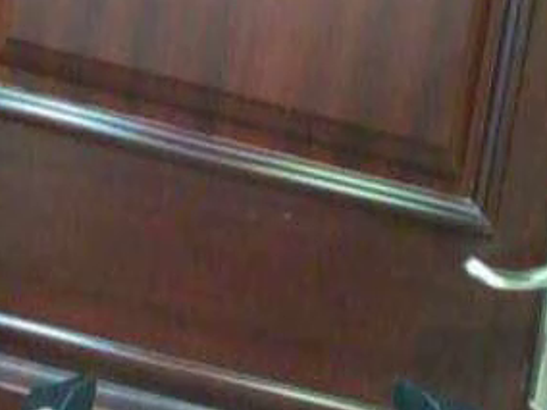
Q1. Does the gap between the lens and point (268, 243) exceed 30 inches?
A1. no

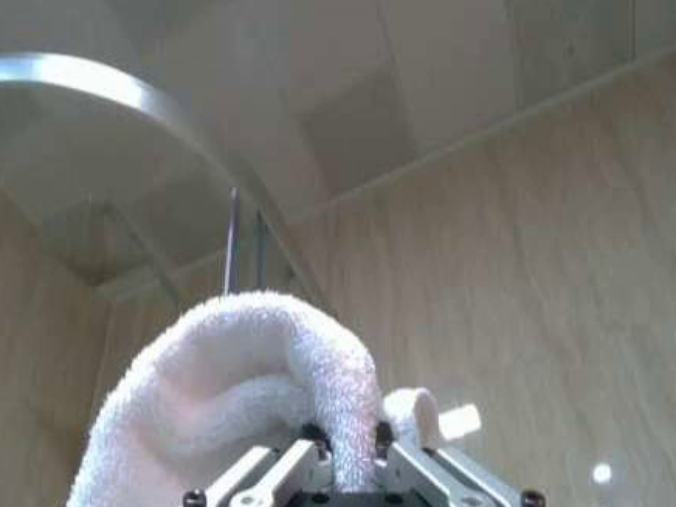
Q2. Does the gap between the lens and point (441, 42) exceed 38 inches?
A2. yes

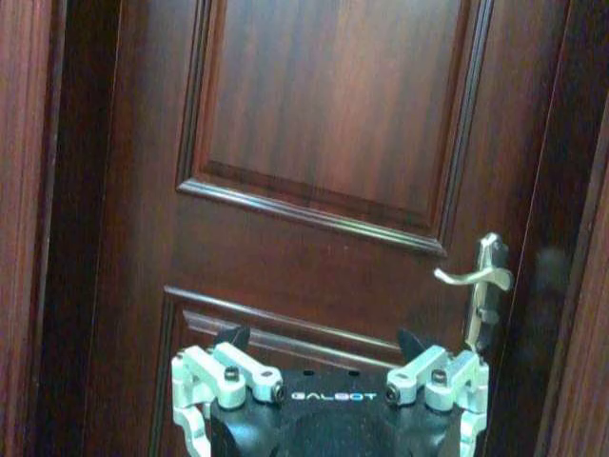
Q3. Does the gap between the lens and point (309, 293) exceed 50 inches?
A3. no

